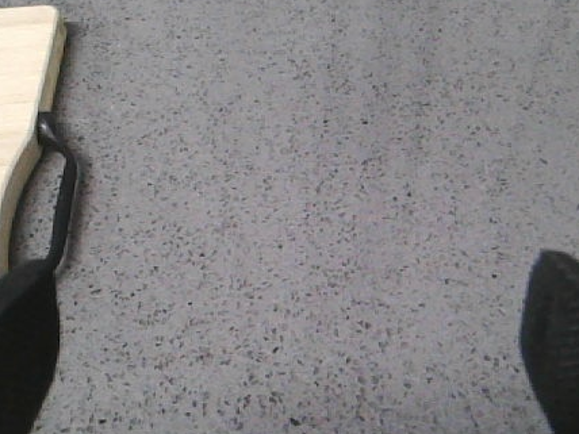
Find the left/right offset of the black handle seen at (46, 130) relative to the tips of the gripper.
12.4 centimetres to the left.

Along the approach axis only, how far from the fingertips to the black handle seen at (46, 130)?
About 21.3 centimetres.

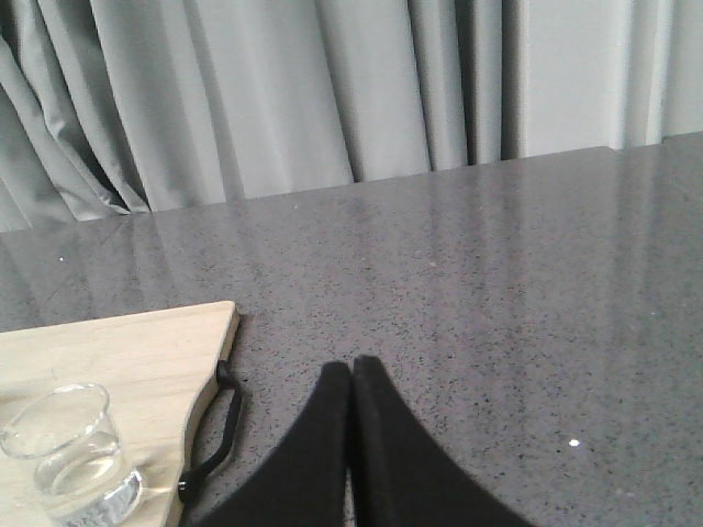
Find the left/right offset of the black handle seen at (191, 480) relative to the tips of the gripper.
8.9 centimetres to the left.

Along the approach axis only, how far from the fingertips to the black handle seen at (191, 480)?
About 13.8 centimetres.

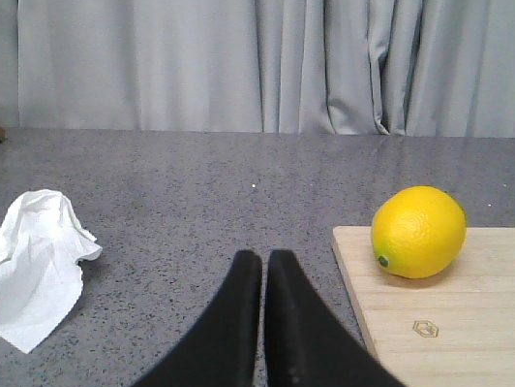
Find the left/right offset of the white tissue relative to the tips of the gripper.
18.0 centimetres to the left.

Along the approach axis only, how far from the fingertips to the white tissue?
About 22.6 centimetres.

